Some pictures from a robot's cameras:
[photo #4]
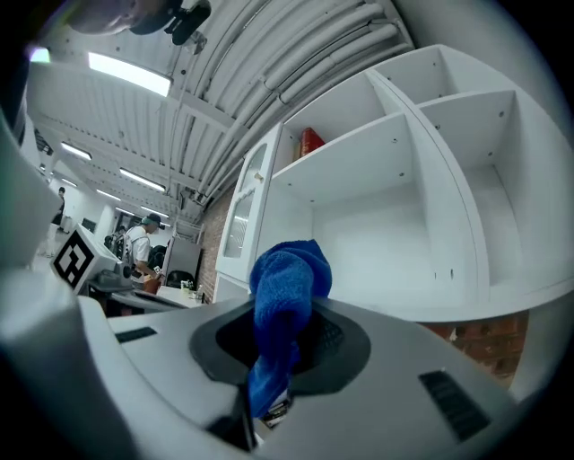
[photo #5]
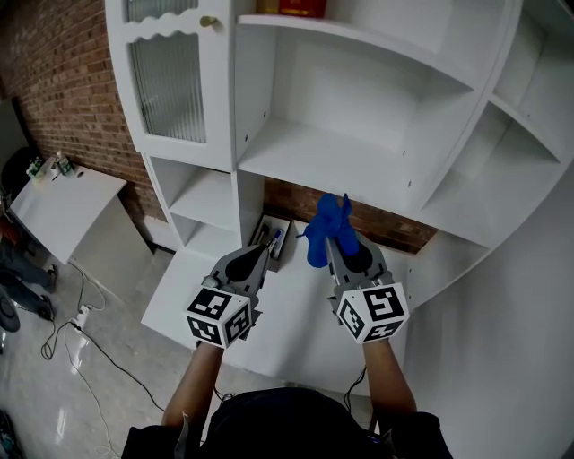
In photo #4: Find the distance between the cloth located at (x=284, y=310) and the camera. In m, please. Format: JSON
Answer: {"estimate_m": 0.070}
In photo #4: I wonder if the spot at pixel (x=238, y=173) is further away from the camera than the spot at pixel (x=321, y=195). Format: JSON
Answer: {"estimate": true}
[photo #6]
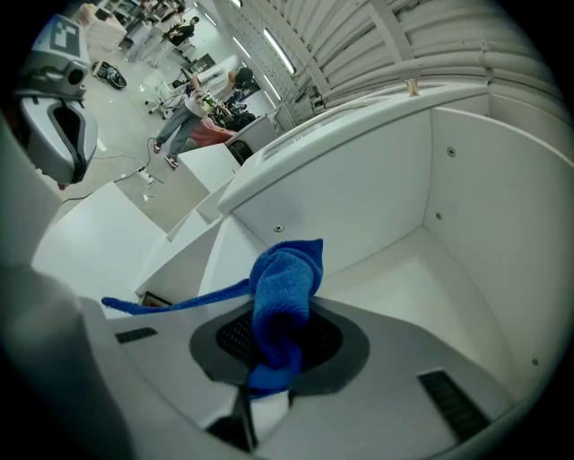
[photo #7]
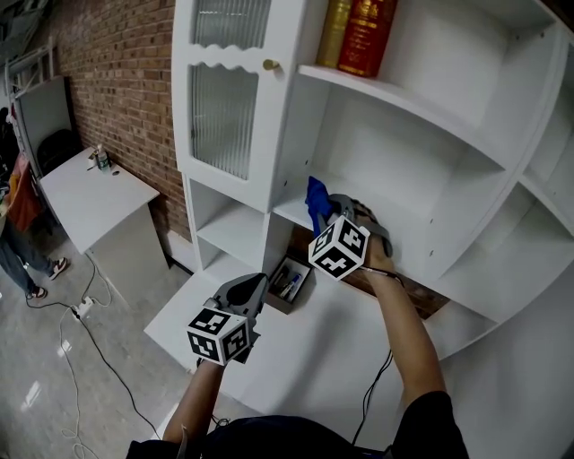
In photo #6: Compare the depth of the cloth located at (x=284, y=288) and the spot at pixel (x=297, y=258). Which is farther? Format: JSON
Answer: {"estimate": "spot at pixel (x=297, y=258)"}
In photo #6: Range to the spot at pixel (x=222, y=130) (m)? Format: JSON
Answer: {"estimate_m": 1.747}
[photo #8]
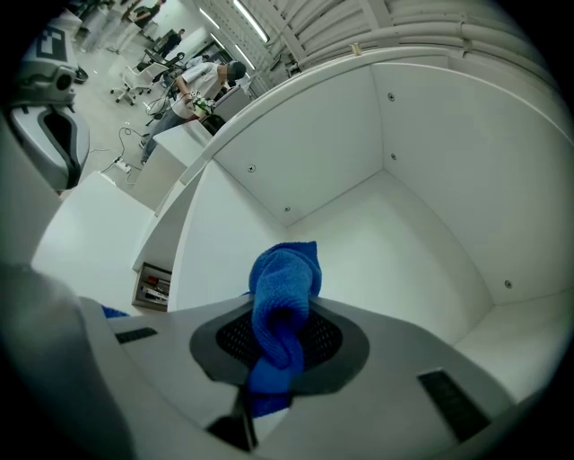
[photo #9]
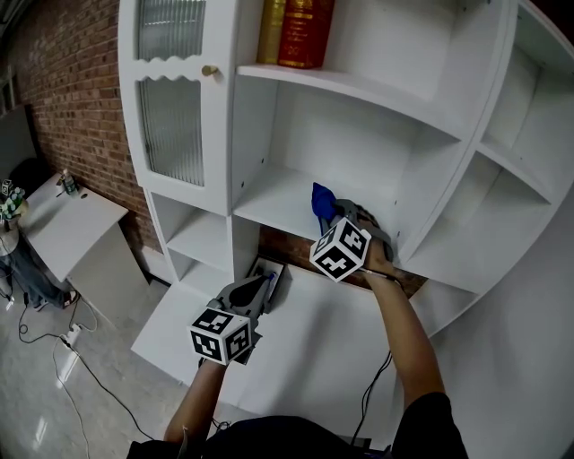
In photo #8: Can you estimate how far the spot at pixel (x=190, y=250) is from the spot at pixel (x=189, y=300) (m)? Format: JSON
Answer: {"estimate_m": 0.038}
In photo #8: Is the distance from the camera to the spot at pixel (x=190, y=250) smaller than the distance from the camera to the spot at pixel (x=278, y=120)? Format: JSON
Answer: {"estimate": true}
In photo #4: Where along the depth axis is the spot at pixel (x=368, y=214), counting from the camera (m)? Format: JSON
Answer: {"estimate_m": 0.401}
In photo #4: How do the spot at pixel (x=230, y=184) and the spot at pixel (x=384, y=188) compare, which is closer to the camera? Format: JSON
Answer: {"estimate": "spot at pixel (x=384, y=188)"}
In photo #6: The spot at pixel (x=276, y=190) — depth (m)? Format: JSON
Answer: {"estimate_m": 0.151}
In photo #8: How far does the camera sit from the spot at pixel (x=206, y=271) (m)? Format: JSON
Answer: {"estimate_m": 0.096}
